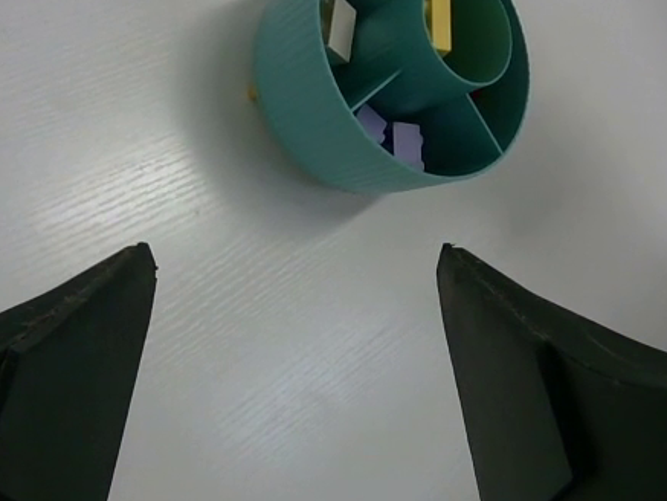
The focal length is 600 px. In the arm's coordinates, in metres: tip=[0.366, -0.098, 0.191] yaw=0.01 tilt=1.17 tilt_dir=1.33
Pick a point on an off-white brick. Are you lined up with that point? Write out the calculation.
Off-white brick: pixel (339, 26)
Spot straight below the gripper: (129, 297)
Offset right in the picture ≈ 0.083 m
Offset up in the picture ≈ 0.137 m
Picture right, in the arm's axes = (cos(yaw), sin(yaw)) = (cos(0.01), sin(0.01)) = (1.000, 0.010)
Picture up, in the arm's axes = (-sin(yaw), cos(yaw)) = (-0.010, 1.000)
Move = offset right · picture right + offset up · picture up = 0.083 · (1.000, 0.010) + 0.137 · (-0.010, 1.000) = (0.082, 0.138) m
New position = tip + move = (0.366, -0.098) + (0.082, 0.138) = (0.448, 0.040) m
Length of the move = √(0.082² + 0.138²) = 0.161 m
Lined up (within 0.02 m)? 0.161 ≥ 0.02, so no
